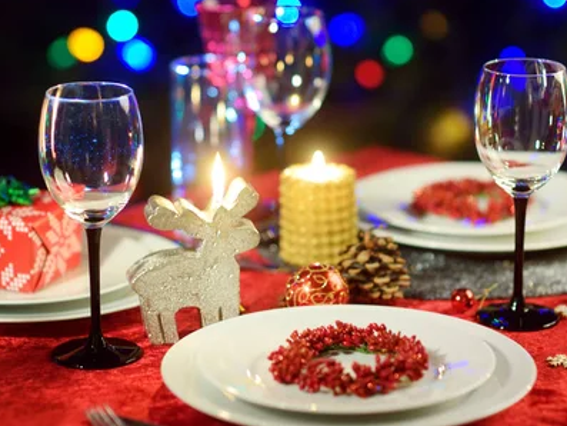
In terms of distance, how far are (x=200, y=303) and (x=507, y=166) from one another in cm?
40

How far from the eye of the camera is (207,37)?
6.23 feet

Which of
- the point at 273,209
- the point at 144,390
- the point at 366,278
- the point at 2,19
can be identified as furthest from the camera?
the point at 2,19

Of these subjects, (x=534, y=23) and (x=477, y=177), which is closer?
(x=477, y=177)

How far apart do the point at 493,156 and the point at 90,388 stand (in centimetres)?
54

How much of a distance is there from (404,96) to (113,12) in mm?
1248

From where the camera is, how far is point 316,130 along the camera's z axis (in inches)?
187

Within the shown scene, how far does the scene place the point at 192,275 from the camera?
1316 mm

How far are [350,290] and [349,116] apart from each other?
134 inches

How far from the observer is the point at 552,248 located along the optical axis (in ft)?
5.36

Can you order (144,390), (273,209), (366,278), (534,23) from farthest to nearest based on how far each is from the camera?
(534,23) > (273,209) > (366,278) > (144,390)

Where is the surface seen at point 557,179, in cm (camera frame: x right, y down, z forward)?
(46, -6, 187)

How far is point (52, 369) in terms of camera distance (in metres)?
1.24

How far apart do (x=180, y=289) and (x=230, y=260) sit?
0.22 feet

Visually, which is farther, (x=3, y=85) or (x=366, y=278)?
(x=3, y=85)

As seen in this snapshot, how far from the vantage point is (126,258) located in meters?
1.54

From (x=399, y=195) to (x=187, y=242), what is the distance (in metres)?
0.36

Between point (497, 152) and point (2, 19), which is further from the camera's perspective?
point (2, 19)

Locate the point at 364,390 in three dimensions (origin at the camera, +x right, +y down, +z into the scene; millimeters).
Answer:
(77, 168, 1068)

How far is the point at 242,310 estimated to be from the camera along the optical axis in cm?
144

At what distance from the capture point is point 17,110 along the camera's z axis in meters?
4.86

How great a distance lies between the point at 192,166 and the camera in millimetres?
1918

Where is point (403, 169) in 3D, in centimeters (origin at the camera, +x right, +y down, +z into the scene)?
(21, -7, 194)
